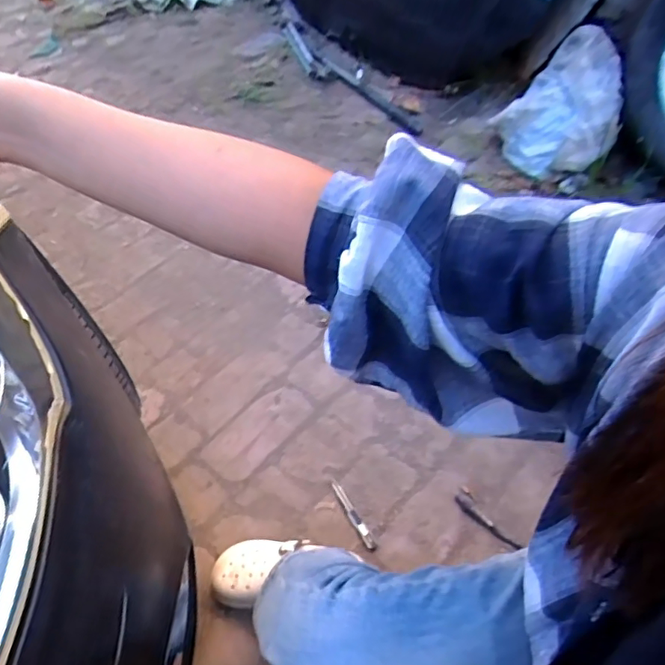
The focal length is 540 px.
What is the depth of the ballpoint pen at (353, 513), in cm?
96.8
